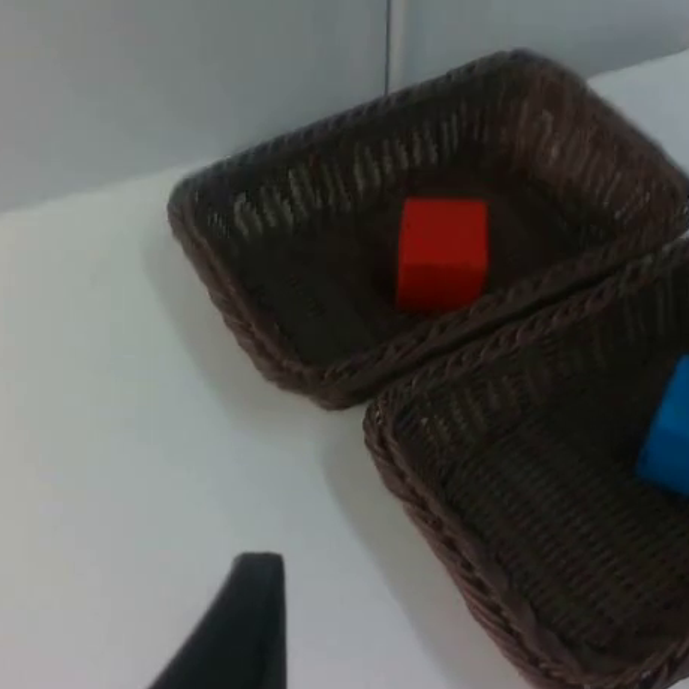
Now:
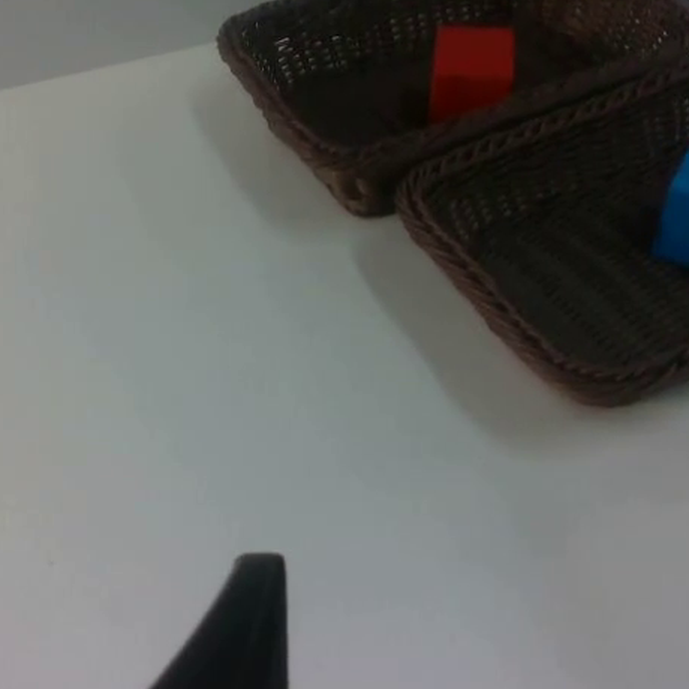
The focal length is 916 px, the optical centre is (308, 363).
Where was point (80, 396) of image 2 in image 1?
[23, 647]
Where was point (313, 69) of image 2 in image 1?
[272, 225]
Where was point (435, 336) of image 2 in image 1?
[407, 567]
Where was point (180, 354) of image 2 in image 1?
[133, 590]
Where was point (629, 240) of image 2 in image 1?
[611, 452]
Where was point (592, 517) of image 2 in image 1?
out of view
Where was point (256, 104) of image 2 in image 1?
[212, 296]
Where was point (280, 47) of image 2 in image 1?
[237, 203]
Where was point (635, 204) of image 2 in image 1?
[617, 404]
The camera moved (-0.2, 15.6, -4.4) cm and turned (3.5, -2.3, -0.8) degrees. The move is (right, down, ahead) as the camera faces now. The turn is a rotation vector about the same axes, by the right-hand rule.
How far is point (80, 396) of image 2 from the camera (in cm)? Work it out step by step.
Same point in image 1: (23, 647)
Lens distortion: small
With the camera's turn undone = (23, 647) rotated by (-3.5, 2.3, 0.8) degrees = (53, 702)
Parallax in y = 702 - 396 = 306 px
Pixels from centre = 702 - 363 = 339 px
Depth = (focal length · move down - pixels from centre · move ahead) / parallax = (916 · 15.6 - 339 · (-4.4)) / 306 = (14289.6 - (-1491.6)) / 306 = 15781.2 / 306 = 51.6 cm
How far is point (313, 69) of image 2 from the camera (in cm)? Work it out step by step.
Same point in image 1: (272, 225)
Lens distortion: small
With the camera's turn undone = (272, 225) rotated by (-3.5, 2.3, 0.8) degrees = (310, 282)
Parallax in y = 282 - 69 = 213 px
Pixels from centre = 282 - 363 = -81 px
Depth = (focal length · move down - pixels from centre · move ahead) / parallax = (916 · 15.6 - (-81) · (-4.4)) / 213 = (14289.6 - 356.4) / 213 = 13933.2 / 213 = 65.4 cm
